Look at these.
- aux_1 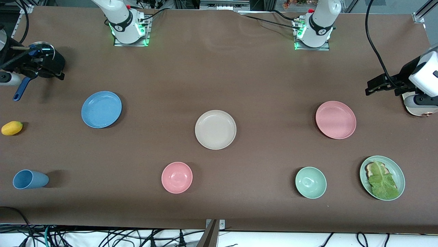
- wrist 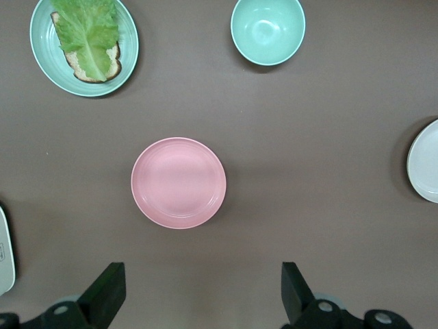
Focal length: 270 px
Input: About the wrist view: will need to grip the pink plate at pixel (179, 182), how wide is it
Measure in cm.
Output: Around 19.9 cm.
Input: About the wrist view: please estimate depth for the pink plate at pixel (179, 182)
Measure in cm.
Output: Around 57.7 cm.
